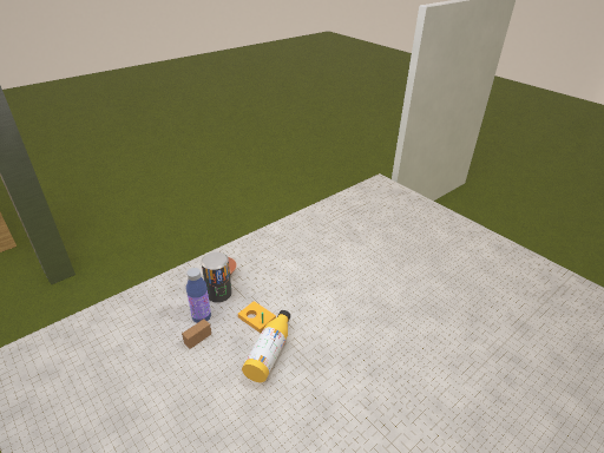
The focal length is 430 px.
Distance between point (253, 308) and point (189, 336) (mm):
172 millimeters
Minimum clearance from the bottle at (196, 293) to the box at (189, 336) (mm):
20 millimeters
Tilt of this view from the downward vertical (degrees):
54 deg
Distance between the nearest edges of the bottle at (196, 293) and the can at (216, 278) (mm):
25 millimeters
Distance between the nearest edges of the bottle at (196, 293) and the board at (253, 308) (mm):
67 millimeters
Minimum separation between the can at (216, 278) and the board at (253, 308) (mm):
61 millimeters
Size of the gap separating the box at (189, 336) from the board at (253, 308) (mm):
77 millimeters
